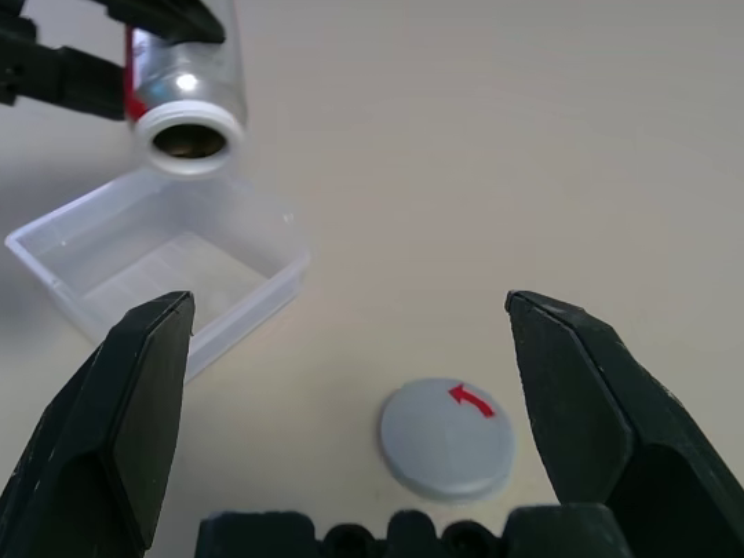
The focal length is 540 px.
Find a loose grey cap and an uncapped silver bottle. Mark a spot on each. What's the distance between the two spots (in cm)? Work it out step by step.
Loose grey cap: pixel (447, 437), depth ~ 19.8 cm
Uncapped silver bottle: pixel (181, 73), depth ~ 22.2 cm
Gap across the image ~ 17.6 cm
Depth gap = 22.2 - 19.8 = 2.4 cm
Straight-line distance = sqrt(gap across the image**2 + depth gap**2) = sqrt(17.6**2 + 2.4**2) = 17.8 cm
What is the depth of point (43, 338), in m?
0.26
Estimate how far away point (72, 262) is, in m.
0.29
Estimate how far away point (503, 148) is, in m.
0.34
